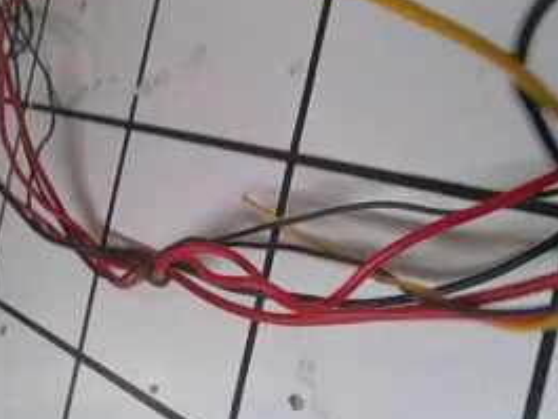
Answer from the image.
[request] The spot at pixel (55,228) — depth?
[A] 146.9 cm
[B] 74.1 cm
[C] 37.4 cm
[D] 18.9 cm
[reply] C
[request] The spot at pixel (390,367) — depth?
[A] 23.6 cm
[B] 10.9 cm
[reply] A
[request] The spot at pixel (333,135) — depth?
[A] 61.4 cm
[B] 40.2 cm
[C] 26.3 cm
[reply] C
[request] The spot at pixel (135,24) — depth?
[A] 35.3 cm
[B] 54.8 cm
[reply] A
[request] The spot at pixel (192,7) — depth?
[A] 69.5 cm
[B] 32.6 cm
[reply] B
